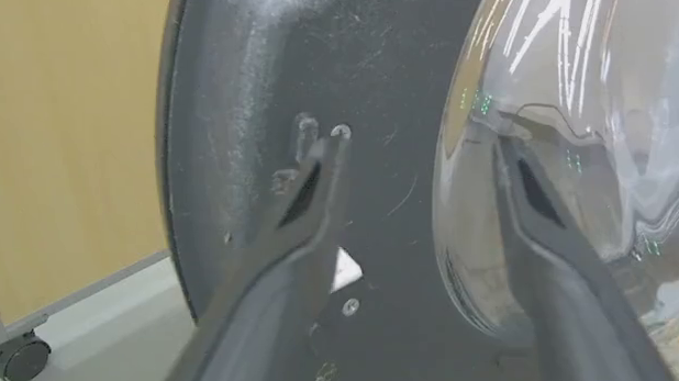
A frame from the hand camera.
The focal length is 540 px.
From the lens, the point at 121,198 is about 78 cm away.
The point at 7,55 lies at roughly 62 cm from the camera.
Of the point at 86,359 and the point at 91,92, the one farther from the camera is the point at 86,359.
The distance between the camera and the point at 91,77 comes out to 69 cm.
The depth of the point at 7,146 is 66 cm.
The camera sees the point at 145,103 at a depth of 75 cm.
